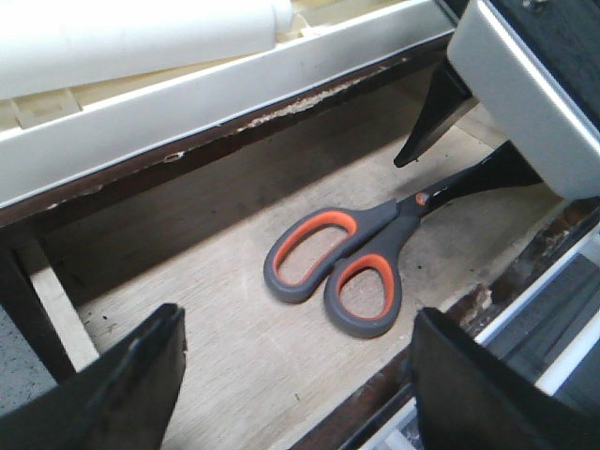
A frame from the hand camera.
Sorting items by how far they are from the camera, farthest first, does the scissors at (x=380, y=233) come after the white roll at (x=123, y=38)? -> no
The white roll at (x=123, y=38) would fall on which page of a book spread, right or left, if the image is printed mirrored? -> right
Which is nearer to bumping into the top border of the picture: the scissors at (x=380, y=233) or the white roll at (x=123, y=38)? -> the white roll
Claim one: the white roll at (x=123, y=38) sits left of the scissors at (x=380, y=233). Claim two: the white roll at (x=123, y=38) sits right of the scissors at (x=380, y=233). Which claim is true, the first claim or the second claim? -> the first claim
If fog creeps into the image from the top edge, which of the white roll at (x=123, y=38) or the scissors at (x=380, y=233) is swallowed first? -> the white roll
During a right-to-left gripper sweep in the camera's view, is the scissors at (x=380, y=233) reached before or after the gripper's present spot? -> before
